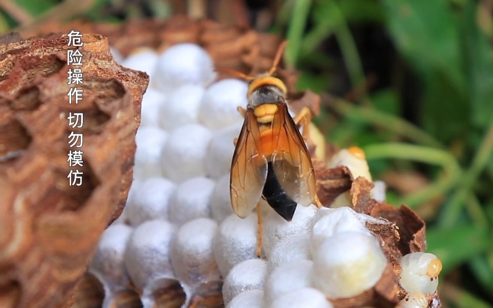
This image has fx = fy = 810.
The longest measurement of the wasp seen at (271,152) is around 32 mm.
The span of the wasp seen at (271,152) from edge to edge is 11 mm.
